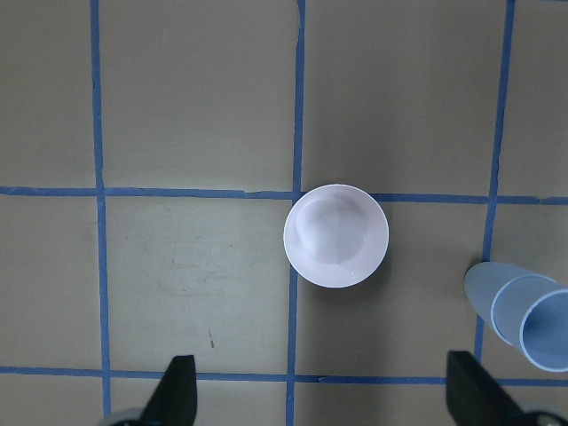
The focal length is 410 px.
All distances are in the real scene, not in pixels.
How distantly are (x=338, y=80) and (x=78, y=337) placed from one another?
45.6cm

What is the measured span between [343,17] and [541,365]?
16.42 inches

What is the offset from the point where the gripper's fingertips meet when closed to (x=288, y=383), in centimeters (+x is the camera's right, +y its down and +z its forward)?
(-0.9, 16.2, 37.3)

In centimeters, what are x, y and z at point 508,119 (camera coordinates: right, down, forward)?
(26.3, -11.3, 48.8)

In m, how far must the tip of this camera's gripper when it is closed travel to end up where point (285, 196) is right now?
0.350

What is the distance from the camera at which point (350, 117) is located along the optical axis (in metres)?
0.488

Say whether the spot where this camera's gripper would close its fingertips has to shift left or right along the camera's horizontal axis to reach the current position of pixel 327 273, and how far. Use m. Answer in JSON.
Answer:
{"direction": "right", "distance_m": 0.037}

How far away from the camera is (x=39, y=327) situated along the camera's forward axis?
524mm

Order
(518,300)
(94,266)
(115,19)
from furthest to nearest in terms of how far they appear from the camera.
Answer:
(94,266)
(115,19)
(518,300)

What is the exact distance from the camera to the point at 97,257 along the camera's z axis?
0.512 m

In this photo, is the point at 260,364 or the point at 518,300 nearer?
the point at 518,300

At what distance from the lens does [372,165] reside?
0.496 metres

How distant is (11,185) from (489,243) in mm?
590

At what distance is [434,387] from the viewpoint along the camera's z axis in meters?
0.533

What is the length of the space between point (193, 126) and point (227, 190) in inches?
3.38

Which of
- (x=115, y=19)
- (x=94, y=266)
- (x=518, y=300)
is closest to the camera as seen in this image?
(x=518, y=300)

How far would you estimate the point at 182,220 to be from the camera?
505mm

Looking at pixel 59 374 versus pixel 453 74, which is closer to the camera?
pixel 453 74

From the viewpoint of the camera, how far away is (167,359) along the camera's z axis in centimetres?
52.9

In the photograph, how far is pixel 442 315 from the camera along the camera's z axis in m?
0.520

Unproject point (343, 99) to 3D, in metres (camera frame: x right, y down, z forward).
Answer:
(0.067, -0.135, 0.485)

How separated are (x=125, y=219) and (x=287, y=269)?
20.9cm

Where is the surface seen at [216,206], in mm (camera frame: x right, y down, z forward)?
(-86, -10, 503)

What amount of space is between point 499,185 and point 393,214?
0.432 feet

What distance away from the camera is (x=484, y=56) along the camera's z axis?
1.569 ft

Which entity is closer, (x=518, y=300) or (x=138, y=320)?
(x=518, y=300)

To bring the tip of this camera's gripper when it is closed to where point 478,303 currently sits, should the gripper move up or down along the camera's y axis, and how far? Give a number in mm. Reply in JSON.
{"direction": "down", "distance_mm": 39}
